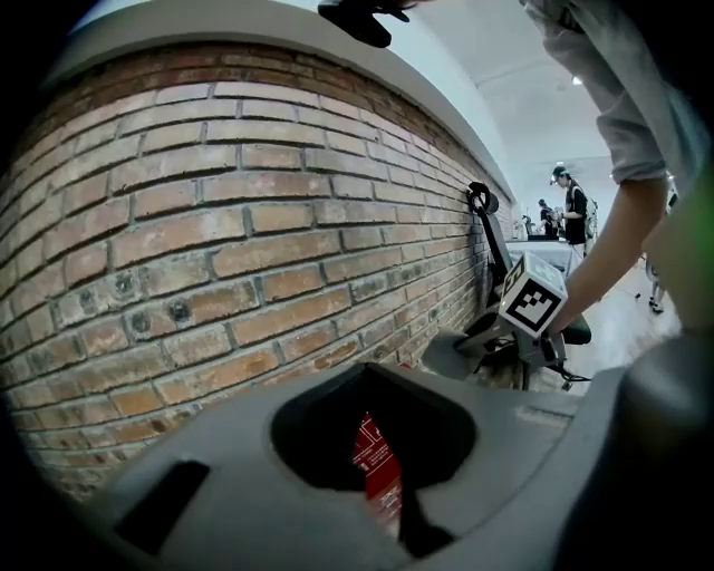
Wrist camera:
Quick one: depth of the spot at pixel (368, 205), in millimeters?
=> 382 mm.
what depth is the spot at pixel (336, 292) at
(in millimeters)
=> 345 mm.
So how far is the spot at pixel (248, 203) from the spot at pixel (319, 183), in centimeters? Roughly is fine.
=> 14 cm.
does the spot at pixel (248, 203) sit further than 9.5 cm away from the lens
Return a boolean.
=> True
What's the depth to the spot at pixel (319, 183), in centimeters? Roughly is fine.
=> 31 cm.
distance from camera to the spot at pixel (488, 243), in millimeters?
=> 1070 mm.
